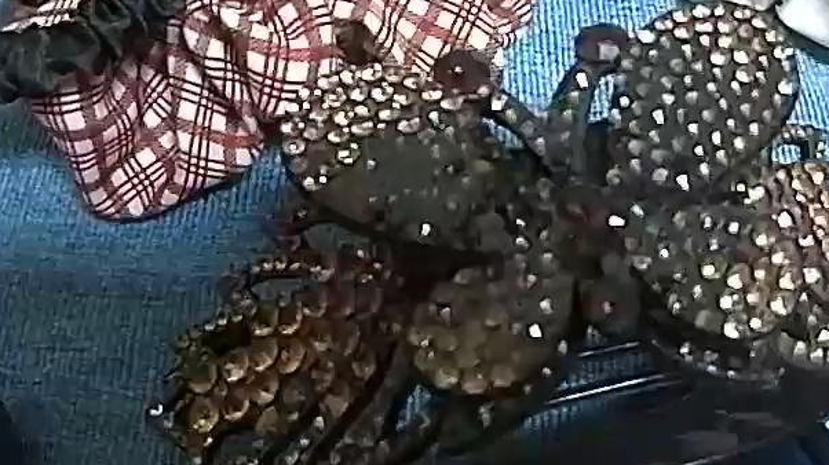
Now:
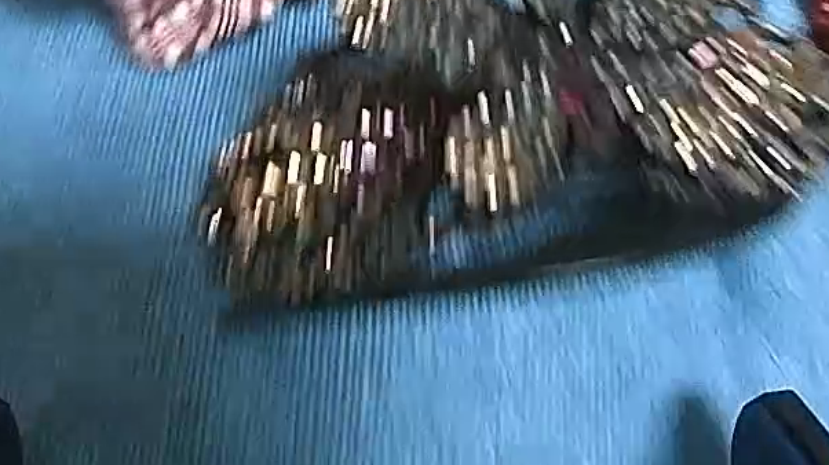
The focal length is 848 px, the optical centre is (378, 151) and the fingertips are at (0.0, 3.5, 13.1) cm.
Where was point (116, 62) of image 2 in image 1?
[76, 212]
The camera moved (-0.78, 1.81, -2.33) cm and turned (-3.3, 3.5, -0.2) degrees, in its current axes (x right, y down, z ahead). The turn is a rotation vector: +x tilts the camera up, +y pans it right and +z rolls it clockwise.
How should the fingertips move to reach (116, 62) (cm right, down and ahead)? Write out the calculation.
Same point in image 1: (76, 212)
Lens distortion: small
With the camera's turn undone = (76, 212) rotated by (3.3, -3.5, 0.2) degrees = (17, 163)
Shift in y = 163 - 62 = 101 px
Pixels from centre = 163 - 151 = 12 px
Depth = (focal length * move down - pixels from centre * move ahead) / shift = (848 * 1.81 - 12 * (-2.33)) / 101 = (1534.88 - (-27.96)) / 101 = 1562.84 / 101 = 15.5 cm
Right of the camera: about -4.9 cm
Down from the camera: about -1.7 cm
From the fingertips = (right, down, depth) - fingertips = (-4.9, -1.7, 15.5) - (0.0, 3.5, 13.1) = (-4.9, -5.2, 2.4) cm
Between the fingers? no
